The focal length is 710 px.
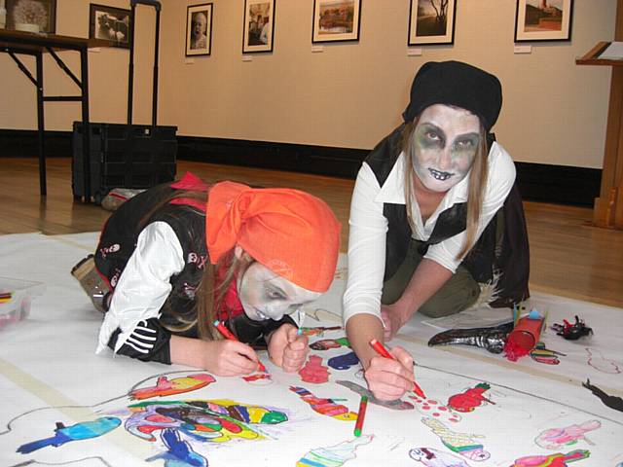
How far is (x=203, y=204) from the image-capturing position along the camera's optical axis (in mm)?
1279

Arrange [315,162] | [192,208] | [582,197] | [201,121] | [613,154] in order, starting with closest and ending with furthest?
1. [192,208]
2. [613,154]
3. [582,197]
4. [315,162]
5. [201,121]

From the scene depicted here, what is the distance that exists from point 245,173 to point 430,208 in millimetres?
5229

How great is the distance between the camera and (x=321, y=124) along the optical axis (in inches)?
262

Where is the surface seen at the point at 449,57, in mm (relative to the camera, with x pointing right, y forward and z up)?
(1085, 5609, 1384)

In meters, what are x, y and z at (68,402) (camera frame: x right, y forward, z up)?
(-0.39, 1.15, -0.27)

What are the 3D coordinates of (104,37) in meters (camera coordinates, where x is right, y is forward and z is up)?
(-2.27, 7.81, 2.15)

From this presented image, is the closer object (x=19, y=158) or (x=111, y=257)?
(x=111, y=257)

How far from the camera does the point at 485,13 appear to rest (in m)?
5.31

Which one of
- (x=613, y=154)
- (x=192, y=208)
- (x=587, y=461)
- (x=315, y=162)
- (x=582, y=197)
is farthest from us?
(x=315, y=162)

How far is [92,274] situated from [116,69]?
6.85 meters

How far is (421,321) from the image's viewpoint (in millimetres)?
1864

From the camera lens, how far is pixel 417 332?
5.77 feet

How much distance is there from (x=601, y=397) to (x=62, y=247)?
1813mm

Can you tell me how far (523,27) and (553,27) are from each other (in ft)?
0.70

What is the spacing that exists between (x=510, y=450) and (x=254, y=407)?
1.35 ft

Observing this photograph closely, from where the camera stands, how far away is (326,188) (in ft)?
18.1

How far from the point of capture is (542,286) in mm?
2389

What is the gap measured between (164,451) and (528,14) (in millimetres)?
4822

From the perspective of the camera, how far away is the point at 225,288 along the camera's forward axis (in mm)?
1223

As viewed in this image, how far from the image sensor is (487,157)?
1420 millimetres

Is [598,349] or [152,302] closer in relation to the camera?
[152,302]

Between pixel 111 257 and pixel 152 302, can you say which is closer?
pixel 152 302
